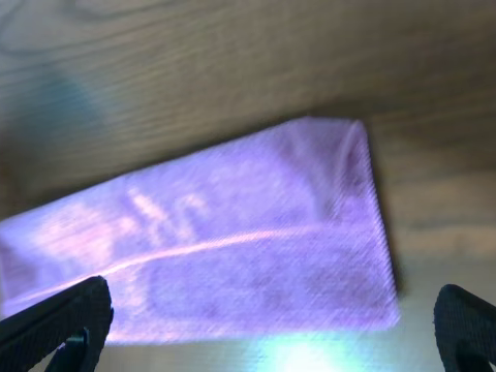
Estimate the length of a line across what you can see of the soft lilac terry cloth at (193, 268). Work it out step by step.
True span ≈ 12.2 cm
Edge pixels: (187, 156), (198, 339)
Span in the image = sqrt((198 - 187)^2 + (339 - 156)^2) = 183 px
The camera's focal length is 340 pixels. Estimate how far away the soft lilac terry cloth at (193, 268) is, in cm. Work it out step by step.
Distance from the camera = focal length * true span / span in the image = 340 * 12.2 / 183 = 22.7 cm
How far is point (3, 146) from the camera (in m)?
0.328
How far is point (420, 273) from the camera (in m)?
0.177
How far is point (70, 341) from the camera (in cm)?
8.3
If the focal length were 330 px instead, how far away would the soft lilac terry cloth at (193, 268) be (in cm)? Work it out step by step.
Distance from the camera = focal length * true span / span in the image = 330 * 12.2 / 183 = 22.0 cm
